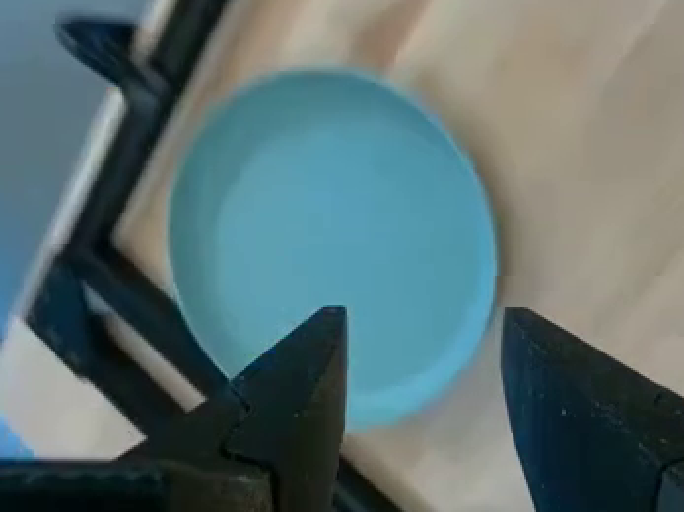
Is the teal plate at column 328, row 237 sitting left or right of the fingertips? left
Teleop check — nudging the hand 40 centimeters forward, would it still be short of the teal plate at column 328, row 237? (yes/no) No
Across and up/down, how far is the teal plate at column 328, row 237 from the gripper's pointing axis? Left: 3.6 centimeters and down: 6.8 centimeters
